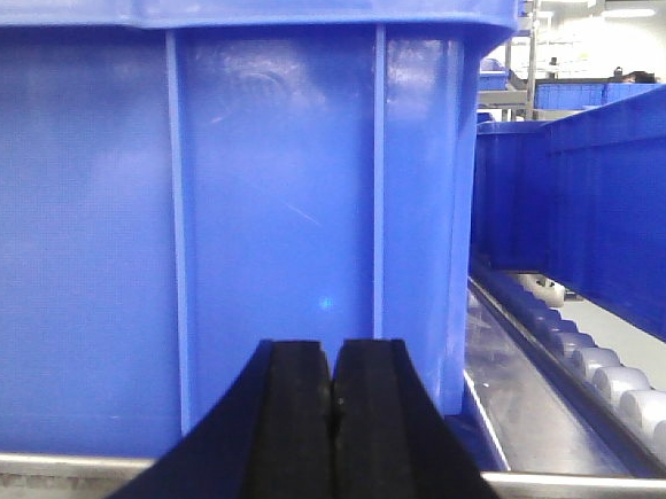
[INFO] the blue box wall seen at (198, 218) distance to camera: 19.1 centimeters
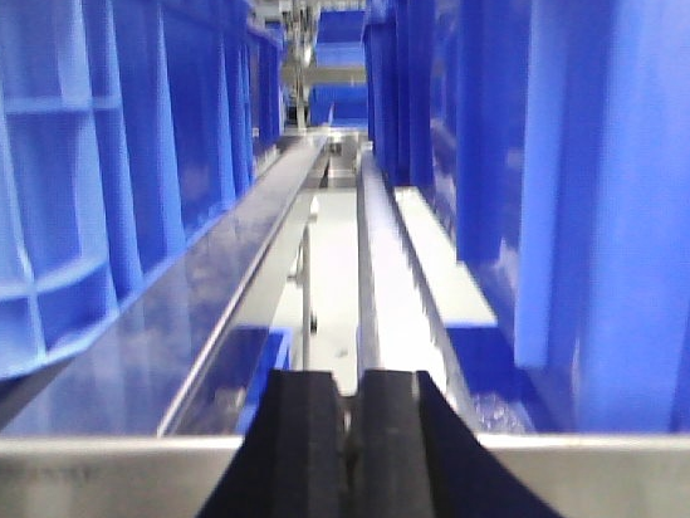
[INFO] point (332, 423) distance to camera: 9.4 centimeters
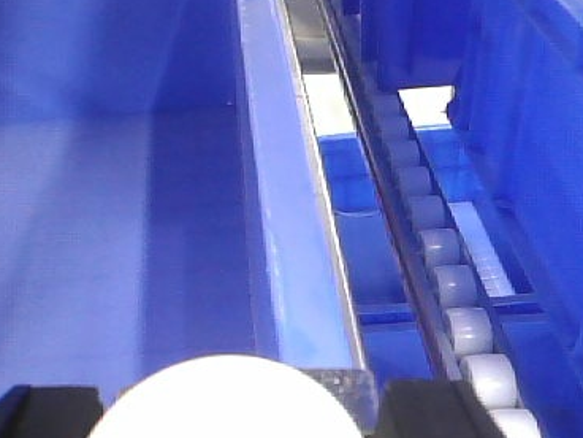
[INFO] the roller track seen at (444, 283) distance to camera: 48.2 centimeters
